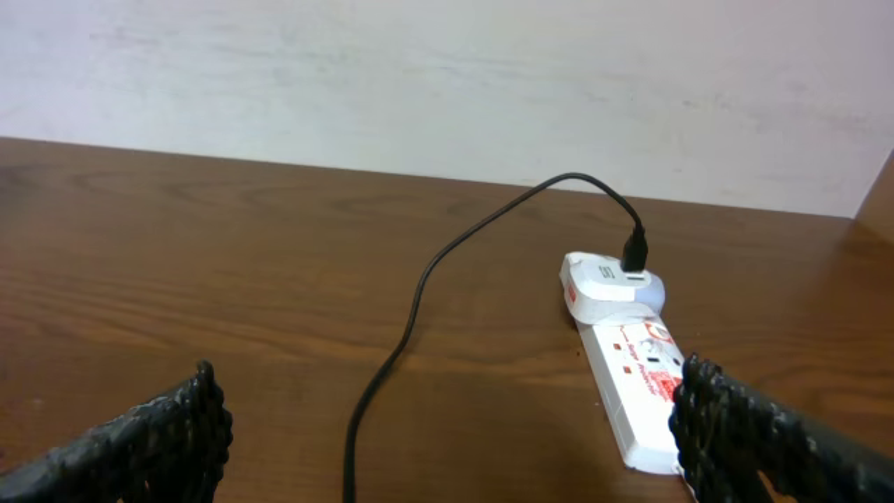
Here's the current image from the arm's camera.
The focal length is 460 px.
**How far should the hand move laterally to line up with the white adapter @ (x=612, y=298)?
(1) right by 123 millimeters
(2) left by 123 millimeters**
(1) right by 123 millimeters

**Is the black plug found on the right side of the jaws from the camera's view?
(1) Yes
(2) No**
(1) Yes

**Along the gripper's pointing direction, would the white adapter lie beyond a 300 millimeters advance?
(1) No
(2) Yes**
(1) No

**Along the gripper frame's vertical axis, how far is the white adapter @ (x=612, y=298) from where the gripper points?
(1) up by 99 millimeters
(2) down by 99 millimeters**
(2) down by 99 millimeters

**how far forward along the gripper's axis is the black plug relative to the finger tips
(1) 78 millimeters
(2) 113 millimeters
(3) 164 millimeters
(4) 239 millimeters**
(4) 239 millimeters

